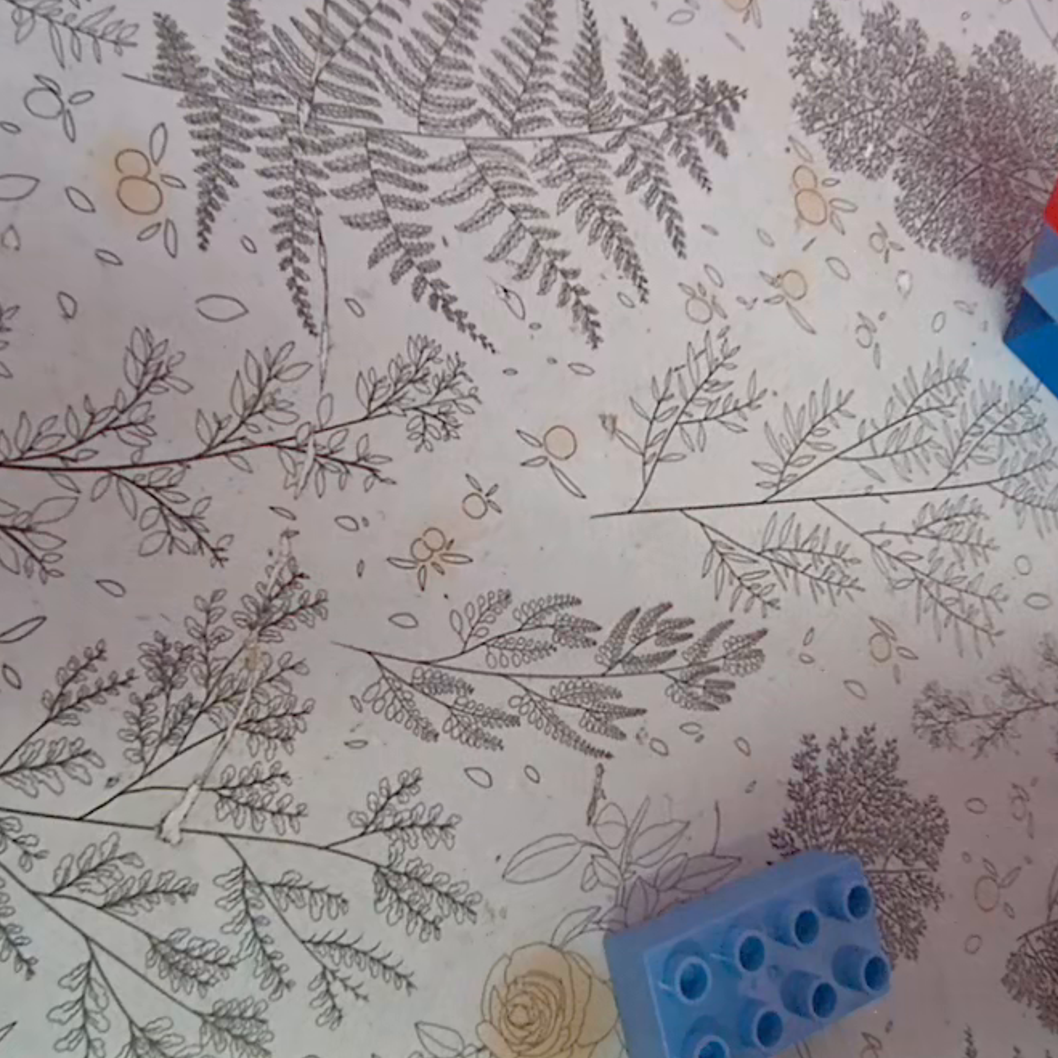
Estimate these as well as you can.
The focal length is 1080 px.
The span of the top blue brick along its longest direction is 67 mm.
